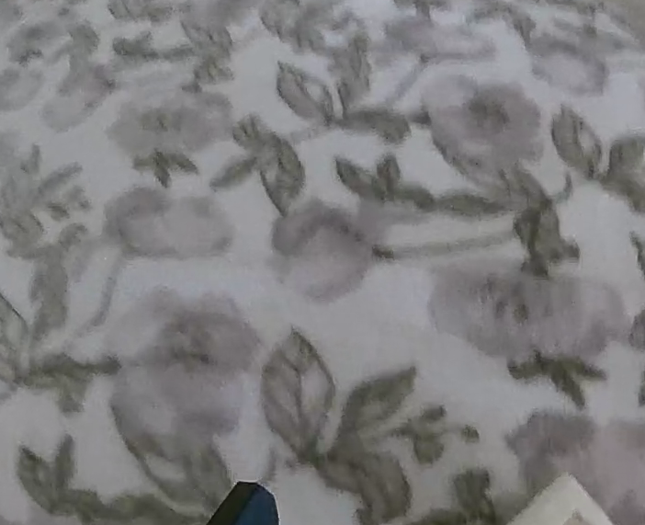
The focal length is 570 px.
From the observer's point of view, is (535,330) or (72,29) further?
(72,29)

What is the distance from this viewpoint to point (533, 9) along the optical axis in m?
0.34

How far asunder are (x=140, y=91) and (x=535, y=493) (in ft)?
0.98

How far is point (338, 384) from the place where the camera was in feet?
0.65

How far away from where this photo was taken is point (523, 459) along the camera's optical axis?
176 mm

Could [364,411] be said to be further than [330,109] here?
No

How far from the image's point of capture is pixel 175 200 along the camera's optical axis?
0.26 meters

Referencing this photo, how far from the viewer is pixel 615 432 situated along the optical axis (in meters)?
0.18

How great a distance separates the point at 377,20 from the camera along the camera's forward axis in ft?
1.12

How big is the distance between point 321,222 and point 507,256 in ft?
0.27

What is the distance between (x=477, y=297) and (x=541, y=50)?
0.20 metres

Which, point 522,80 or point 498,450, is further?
point 522,80

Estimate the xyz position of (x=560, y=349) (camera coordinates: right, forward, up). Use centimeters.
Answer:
(8.8, 19.5, -3.2)

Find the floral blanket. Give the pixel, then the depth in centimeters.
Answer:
[300,221], 24.7 centimeters

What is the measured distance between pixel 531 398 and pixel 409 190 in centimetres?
10.9

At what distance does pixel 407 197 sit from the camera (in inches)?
9.85

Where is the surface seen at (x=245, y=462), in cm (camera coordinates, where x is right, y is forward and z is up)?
(-2.9, 18.7, -6.7)

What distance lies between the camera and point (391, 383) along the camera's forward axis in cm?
19.7
